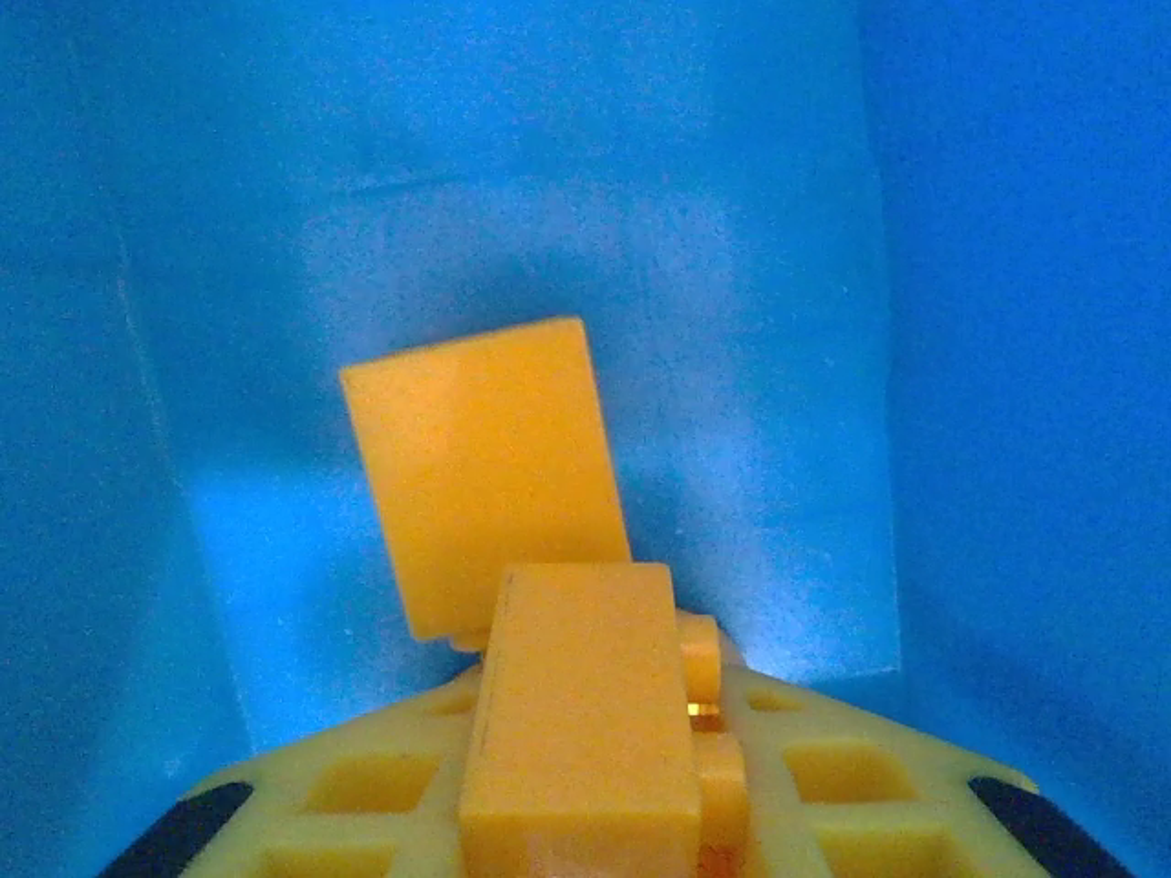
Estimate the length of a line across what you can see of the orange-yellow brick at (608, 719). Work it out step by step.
Physical size ≈ 1.9 cm
Endpoints: (476, 719), (688, 719)
Size in the image = 688 - 476 = 212 px
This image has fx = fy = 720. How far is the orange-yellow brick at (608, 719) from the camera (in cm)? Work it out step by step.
Depth = focal length × physical size / size in the image = 720 × 1.9 / 212 = 6.5 cm
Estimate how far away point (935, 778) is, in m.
0.062
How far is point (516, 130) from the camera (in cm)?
11.7
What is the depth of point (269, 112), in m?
0.115
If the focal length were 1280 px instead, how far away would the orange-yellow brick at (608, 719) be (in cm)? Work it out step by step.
Depth = focal length × physical size / size in the image = 1280 × 1.9 / 212 = 11.5 cm
